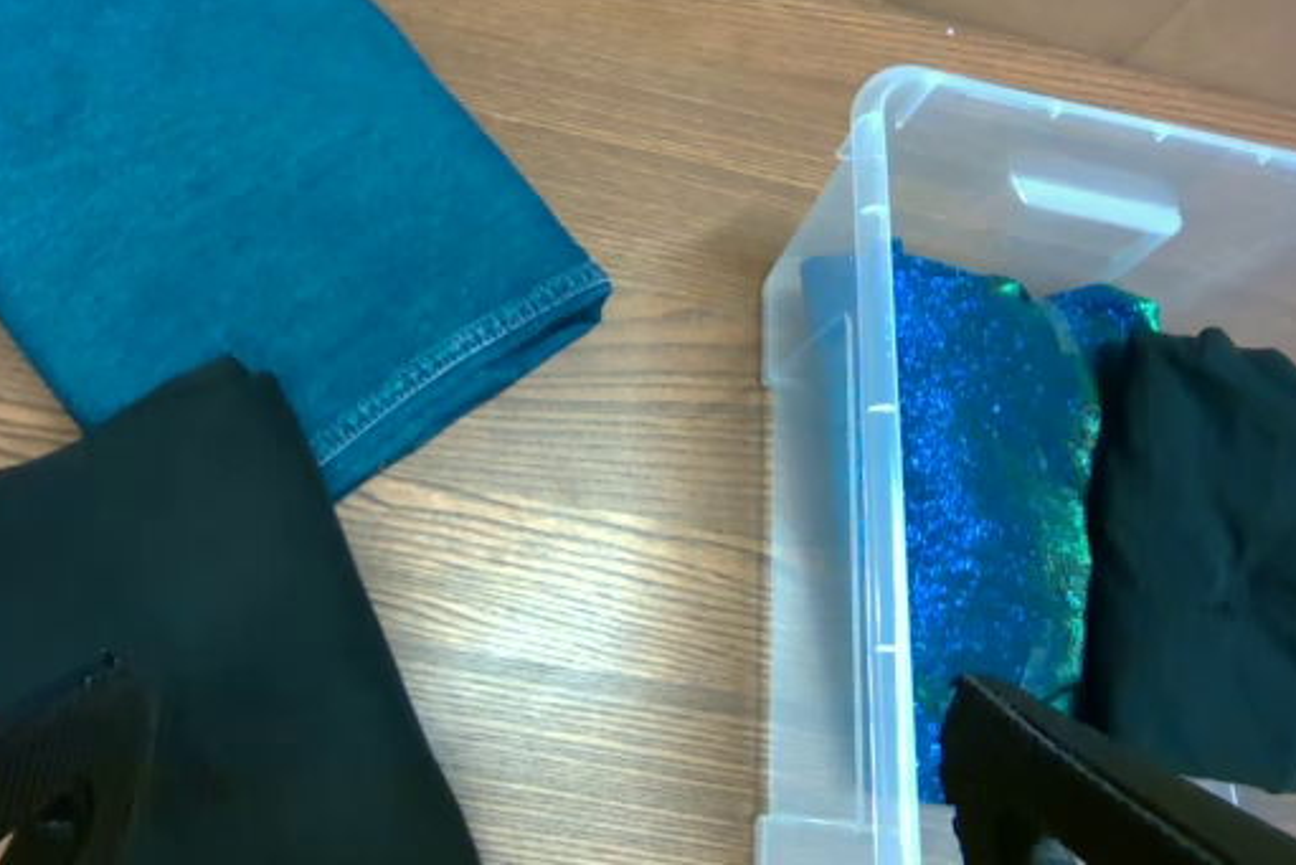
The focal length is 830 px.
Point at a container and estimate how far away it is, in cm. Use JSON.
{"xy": [1043, 191], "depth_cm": 38.0}
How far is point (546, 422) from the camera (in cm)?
40.4
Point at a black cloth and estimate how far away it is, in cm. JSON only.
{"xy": [148, 549], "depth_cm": 28.2}
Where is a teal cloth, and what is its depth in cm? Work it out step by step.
Position in the image: (211, 181)
Endpoints: (17, 337), (407, 41)
Apparent size = sqrt((407 - 17)^2 + (337 - 41)^2) = 490 px
True size ≈ 22.3 cm
Distance from the camera = focal length * true size / apparent size = 830 * 22.3 / 490 = 37.8 cm
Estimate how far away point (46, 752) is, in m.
0.077
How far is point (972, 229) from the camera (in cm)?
40.8
